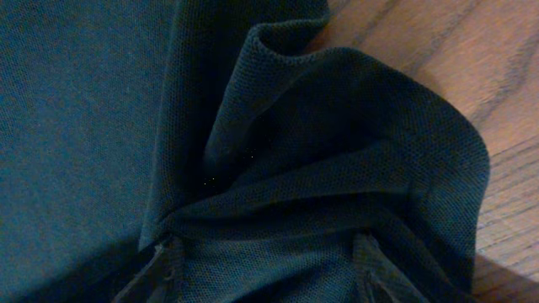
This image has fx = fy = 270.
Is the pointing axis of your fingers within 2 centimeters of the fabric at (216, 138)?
no
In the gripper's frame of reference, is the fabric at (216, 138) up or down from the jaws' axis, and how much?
3.7 centimeters up
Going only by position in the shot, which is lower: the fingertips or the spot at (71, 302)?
the spot at (71, 302)
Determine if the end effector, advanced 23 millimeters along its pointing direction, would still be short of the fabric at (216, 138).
no
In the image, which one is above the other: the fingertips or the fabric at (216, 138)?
the fabric at (216, 138)
